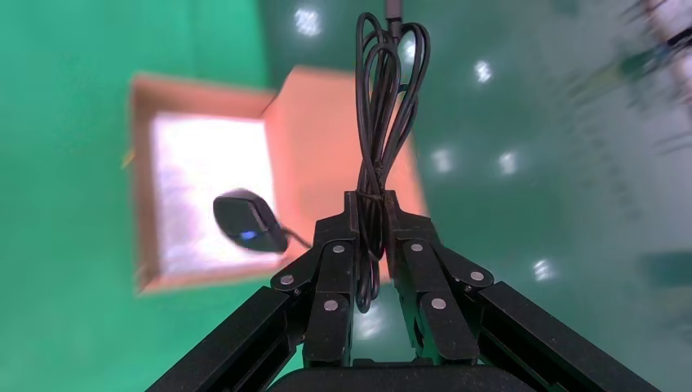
Compute the depth of the point at (x=130, y=126) in camera coordinates.
Answer: Estimated at 0.387 m.
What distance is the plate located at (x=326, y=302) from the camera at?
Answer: I can't answer that: there isn't a plate in the photo.
How far is the point at (x=184, y=17) from me, looking through this camera?
Answer: 0.456 m.
